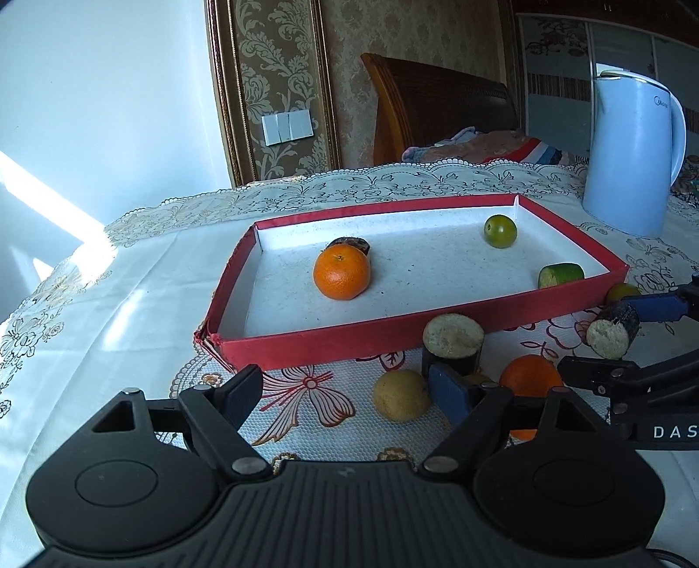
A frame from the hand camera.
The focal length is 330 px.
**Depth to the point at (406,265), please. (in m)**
approximately 0.292 m

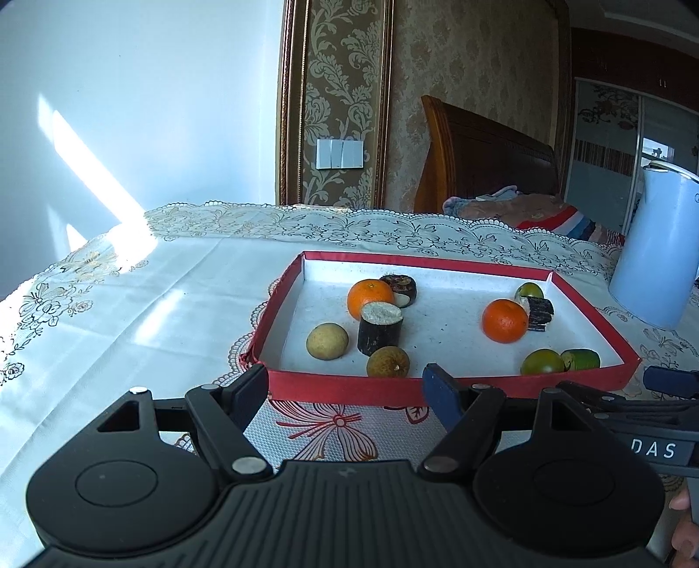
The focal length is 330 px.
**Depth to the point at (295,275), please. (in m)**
approximately 0.327 m

